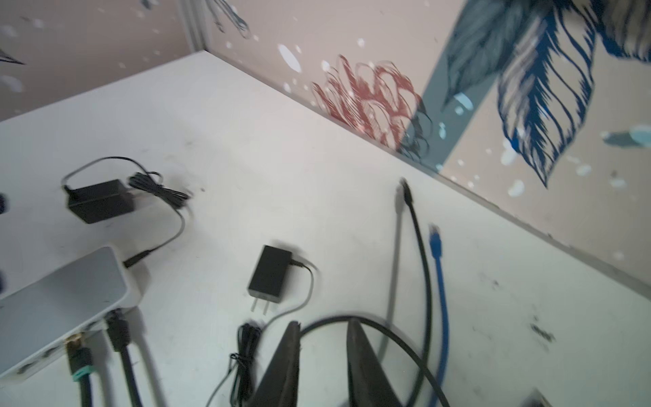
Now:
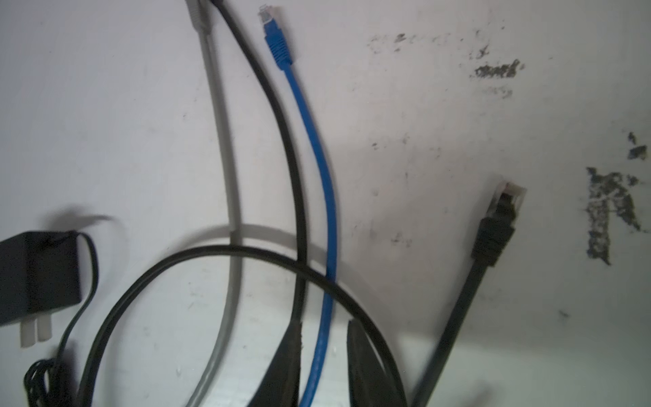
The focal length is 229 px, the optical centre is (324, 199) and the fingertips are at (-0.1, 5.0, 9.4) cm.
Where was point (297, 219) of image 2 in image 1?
[424, 342]
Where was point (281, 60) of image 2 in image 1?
[436, 254]
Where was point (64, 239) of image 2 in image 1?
[295, 265]
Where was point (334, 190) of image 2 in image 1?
[447, 338]
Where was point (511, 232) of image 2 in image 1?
out of view
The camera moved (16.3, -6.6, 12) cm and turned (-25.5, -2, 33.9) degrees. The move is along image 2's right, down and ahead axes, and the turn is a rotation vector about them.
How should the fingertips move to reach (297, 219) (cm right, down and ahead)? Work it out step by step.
Match in image 1: (424, 342)
Lens distortion: small
With the camera's turn undone = (424, 342) rotated by (25.5, 2, -33.9) degrees = (453, 160)
Disparity in x = 453 − 297 = 156 px
Pixels from centre = 453 − 324 = 129 px
Depth = (focal length × move right − pixels from centre × move ahead) ÷ disparity = (229 × 16.3 − 129 × 12) ÷ 156 = (3732.7 − 1548) ÷ 156 = 2184.7 ÷ 156 = 14.0 cm
Right of the camera = (x − centre x) × depth ÷ focal length = (297 − 324) × 14.0 ÷ 229 = -1.7 cm
Down from the camera = (y − centre y) × depth ÷ focal length = (219 − 199) × 14.0 ÷ 229 = 1.2 cm
From the fingertips = (right, down, depth) − fingertips = (-1.7, 1.2, 14.0) − (-0.1, 5.0, 9.4) = (-1.6, -3.8, 4.6) cm
Between the fingers? no
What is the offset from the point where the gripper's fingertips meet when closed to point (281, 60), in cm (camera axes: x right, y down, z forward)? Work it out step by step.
Match in image 1: (436, 254)
Lens distortion: small
With the camera's turn undone = (436, 254) rotated by (25.5, 2, -33.9) degrees = (434, 75)
Disparity in x = 434 − 281 = 153 px
Pixels from centre = 434 − 324 = 110 px
Depth = (focal length × move right − pixels from centre × move ahead) ÷ disparity = (229 × 16.3 − 110 × 12) ÷ 153 = (3732.7 − 1320) ÷ 153 = 2412.7 ÷ 153 = 15.8 cm
Right of the camera ≈ -3.0 cm
Down from the camera ≈ -9.0 cm
From the fingertips = (right, down, depth) − fingertips = (-3.0, -9.0, 15.8) − (-0.1, 5.0, 9.4) = (-2.9, -14.0, 6.4) cm
Between the fingers? no
